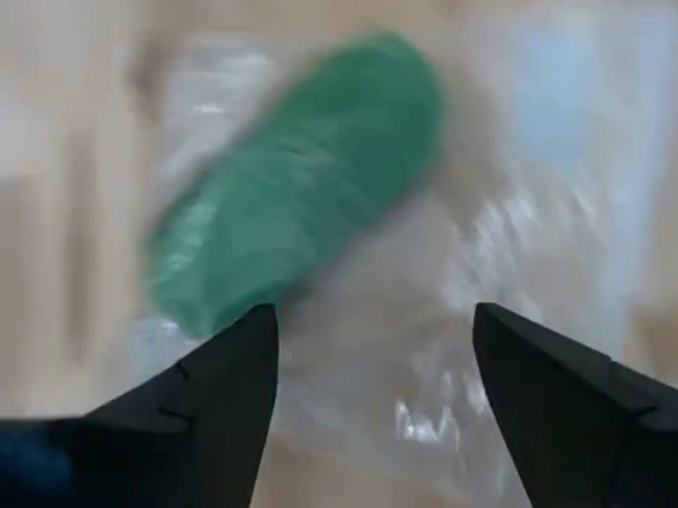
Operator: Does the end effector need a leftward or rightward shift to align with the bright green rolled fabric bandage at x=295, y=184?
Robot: Relative to the gripper, the bright green rolled fabric bandage at x=295, y=184 is on the left.
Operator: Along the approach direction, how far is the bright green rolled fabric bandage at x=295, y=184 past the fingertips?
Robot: For the fingertips to be even with the bright green rolled fabric bandage at x=295, y=184, the arm must advance 0.045 metres.
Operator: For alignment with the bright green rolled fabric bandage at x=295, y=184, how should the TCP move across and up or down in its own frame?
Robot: To line the gripper up with the bright green rolled fabric bandage at x=295, y=184 in its own frame, it should move 0.023 metres left and 0.026 metres up.
